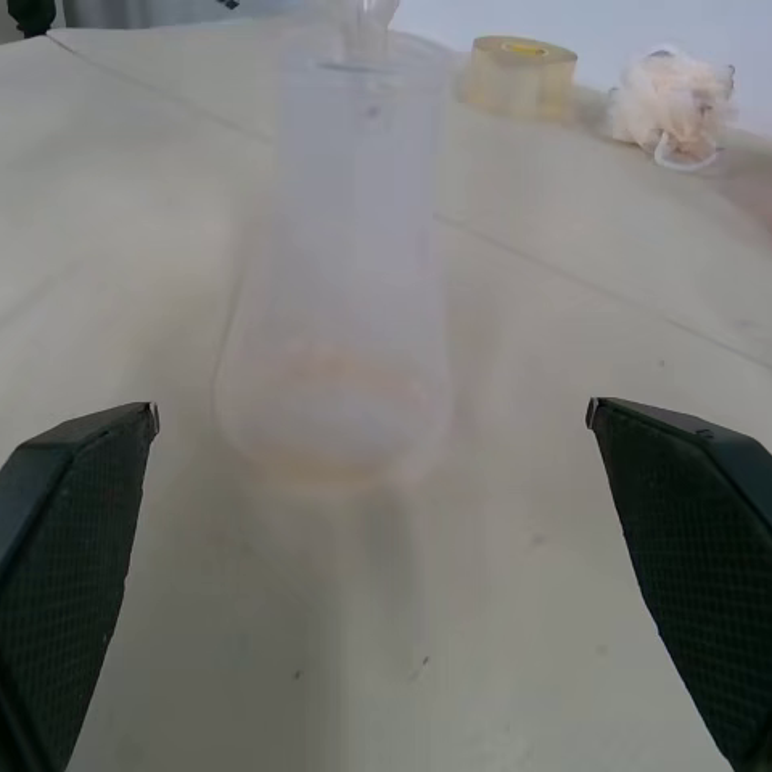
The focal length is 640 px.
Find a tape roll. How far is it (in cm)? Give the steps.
Pixel: (518, 76)
Edge pixels: (468, 69), (571, 86)
Apparent size = sqrt((571 - 468)^2 + (86 - 69)^2) = 104 px
Real size: about 9.7 cm
Distance from the camera = focal length * real size / apparent size = 640 * 9.7 / 104 = 59.7 cm
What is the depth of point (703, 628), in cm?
7.3
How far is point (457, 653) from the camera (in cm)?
17.8
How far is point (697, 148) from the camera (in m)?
0.514
